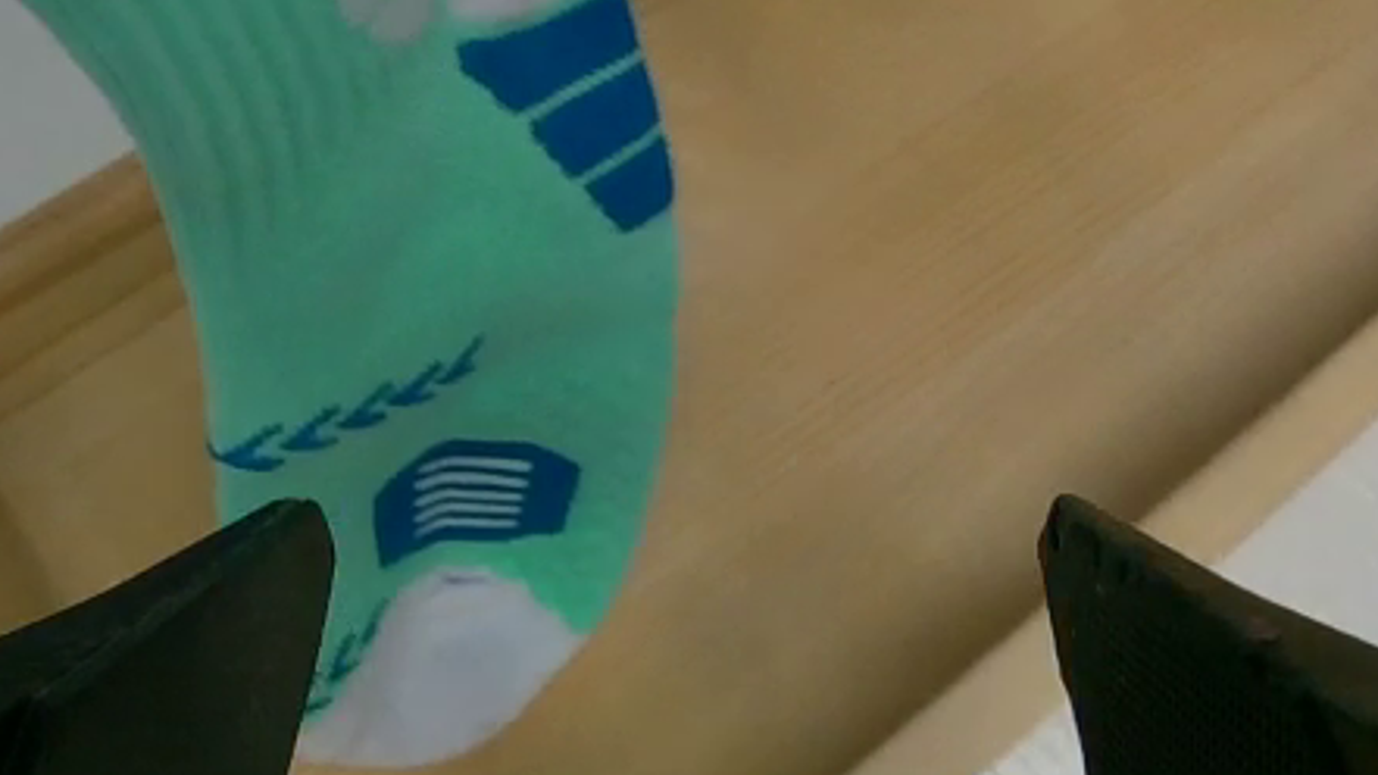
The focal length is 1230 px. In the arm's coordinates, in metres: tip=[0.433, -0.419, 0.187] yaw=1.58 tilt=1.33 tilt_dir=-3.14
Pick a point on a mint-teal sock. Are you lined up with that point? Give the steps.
Mint-teal sock: at (432, 248)
Going straight down, the gripper lands at: (674, 745)
Error right in the picture ≈ -0.034 m
Error up in the picture ≈ 0.044 m
Picture right, in the arm's axes = (cos(yaw), sin(yaw)) = (cos(1.58), sin(1.58)) = (-0.009, 1.000)
Picture up, in the arm's axes = (-sin(yaw), cos(yaw)) = (-1.000, -0.009)
Move = error right * picture right + error up * picture up = -0.034 * (-0.009, 1.000) + 0.044 * (-1.000, -0.009) = (-0.044, -0.034) m
Goal = tip + move = (0.433, -0.419) + (-0.044, -0.034) = (0.389, -0.453) m
Distance to move = sqrt((-0.044)^2 + (-0.034)^2) = 0.056 m
Lined up (within 0.02 m)? 0.056 >= 0.02, so no
